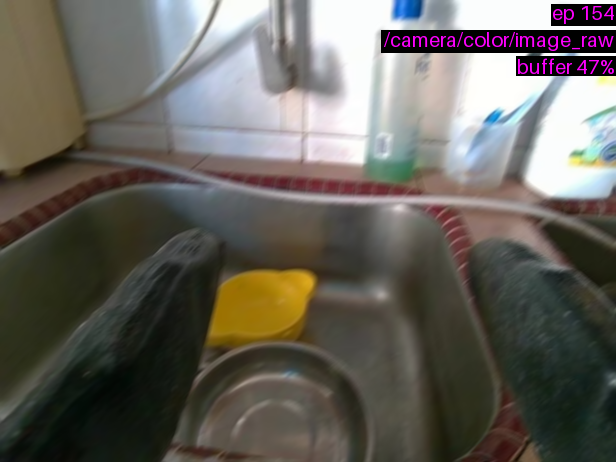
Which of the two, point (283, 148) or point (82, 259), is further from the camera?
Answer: point (283, 148)
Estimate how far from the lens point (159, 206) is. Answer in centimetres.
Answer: 47.0 centimetres
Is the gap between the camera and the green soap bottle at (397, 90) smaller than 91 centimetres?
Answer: yes
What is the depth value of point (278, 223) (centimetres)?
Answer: 46.0 centimetres
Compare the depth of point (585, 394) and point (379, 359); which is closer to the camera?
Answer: point (585, 394)
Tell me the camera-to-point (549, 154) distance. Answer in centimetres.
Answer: 41.6 centimetres
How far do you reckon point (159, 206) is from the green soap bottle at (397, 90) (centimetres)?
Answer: 30.6 centimetres
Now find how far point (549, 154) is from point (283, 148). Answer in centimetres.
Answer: 31.4 centimetres
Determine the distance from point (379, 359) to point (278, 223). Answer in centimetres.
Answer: 18.9 centimetres
